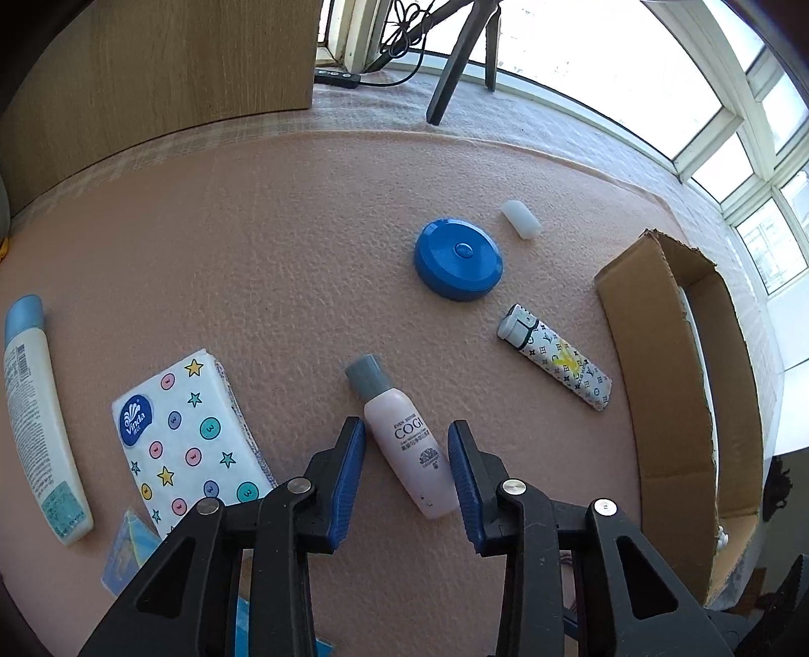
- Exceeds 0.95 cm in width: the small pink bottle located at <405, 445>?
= yes
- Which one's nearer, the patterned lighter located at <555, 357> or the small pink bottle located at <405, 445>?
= small pink bottle
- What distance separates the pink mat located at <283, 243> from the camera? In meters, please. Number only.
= 0.153
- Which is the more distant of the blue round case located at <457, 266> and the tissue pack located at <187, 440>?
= blue round case
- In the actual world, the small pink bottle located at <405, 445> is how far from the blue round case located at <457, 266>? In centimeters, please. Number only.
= 9.4
